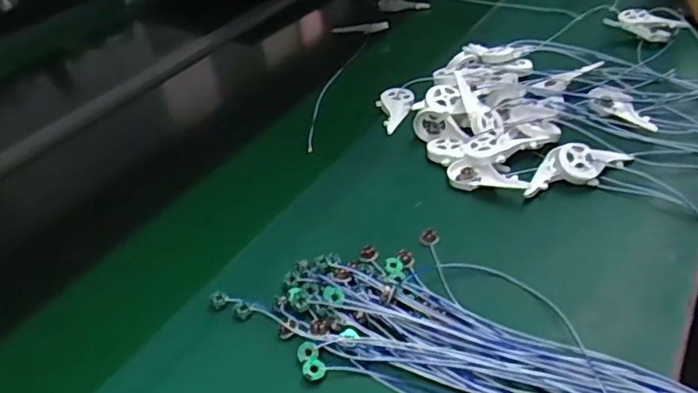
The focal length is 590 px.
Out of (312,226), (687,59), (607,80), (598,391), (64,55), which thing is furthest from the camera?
(64,55)

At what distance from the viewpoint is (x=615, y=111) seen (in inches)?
27.06

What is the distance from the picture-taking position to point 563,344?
1.496ft

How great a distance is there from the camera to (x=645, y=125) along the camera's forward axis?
0.658m

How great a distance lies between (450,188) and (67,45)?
108.8 centimetres

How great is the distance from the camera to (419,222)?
0.594 meters

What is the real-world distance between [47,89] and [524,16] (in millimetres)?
1054

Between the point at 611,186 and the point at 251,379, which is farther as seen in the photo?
the point at 611,186

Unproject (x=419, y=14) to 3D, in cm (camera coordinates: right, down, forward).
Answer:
(13.0, -33.3, 106.1)

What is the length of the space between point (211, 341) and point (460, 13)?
0.743m

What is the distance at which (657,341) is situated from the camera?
1.496 ft

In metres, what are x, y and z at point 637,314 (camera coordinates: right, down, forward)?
(0.237, 0.096, 0.491)

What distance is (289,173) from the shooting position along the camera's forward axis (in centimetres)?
70.7

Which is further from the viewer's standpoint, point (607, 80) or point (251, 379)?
point (607, 80)

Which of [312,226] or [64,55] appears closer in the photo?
[312,226]

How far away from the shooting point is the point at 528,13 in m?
0.935

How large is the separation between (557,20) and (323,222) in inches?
21.04

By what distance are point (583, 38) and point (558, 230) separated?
405 millimetres

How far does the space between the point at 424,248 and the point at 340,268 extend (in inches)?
3.60

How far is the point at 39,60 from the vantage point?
51.36 inches

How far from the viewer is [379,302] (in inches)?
19.88

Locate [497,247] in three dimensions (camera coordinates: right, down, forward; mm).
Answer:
(144, 48, 574)

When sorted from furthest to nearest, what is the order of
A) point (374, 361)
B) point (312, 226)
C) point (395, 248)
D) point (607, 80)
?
point (607, 80) → point (312, 226) → point (395, 248) → point (374, 361)
